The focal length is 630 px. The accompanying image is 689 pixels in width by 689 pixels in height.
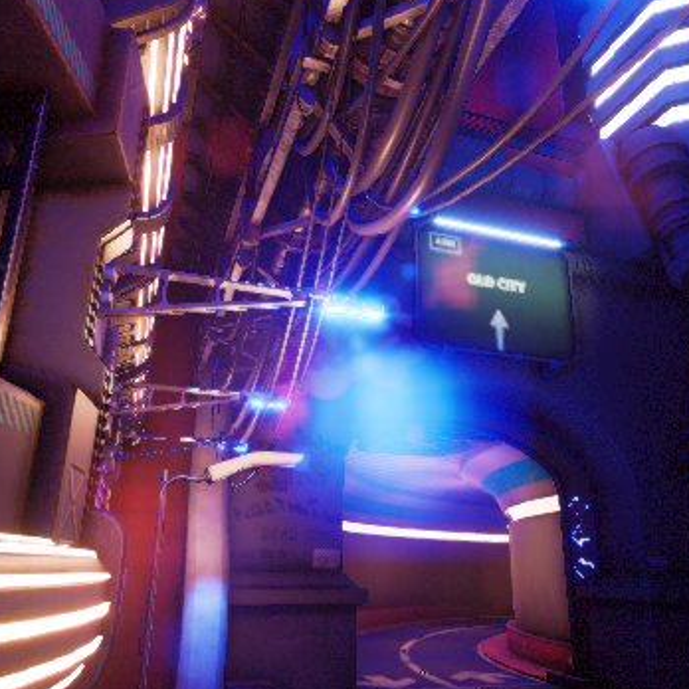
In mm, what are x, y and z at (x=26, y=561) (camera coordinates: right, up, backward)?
(-1151, -789, -2325)

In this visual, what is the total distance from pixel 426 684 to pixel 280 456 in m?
23.5

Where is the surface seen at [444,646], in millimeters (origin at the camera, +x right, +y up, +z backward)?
(6608, -19844, -41161)

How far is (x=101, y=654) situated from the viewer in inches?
133

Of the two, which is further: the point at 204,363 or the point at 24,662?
the point at 204,363

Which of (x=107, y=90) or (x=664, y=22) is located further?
(x=664, y=22)

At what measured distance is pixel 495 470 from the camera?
37312 millimetres

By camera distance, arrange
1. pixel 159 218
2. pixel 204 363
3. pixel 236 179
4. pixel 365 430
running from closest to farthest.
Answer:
pixel 159 218
pixel 236 179
pixel 204 363
pixel 365 430

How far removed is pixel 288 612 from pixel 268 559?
183 cm

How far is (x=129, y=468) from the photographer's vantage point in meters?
22.8

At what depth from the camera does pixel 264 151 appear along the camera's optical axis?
11641mm

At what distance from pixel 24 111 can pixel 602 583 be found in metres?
29.8

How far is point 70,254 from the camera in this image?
393 cm

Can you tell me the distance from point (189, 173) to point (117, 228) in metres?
14.9

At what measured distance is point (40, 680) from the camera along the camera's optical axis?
2.42 metres

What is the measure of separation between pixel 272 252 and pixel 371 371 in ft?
38.1

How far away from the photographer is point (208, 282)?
7.23 m

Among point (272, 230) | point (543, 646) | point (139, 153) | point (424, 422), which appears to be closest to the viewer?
point (139, 153)

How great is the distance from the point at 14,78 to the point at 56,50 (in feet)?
0.94

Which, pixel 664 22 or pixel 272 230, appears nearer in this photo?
pixel 272 230

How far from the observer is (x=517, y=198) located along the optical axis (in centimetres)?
3245

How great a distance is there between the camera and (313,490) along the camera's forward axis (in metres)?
22.5

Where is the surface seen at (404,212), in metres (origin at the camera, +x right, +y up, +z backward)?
(0.68, 1.46, -7.03)
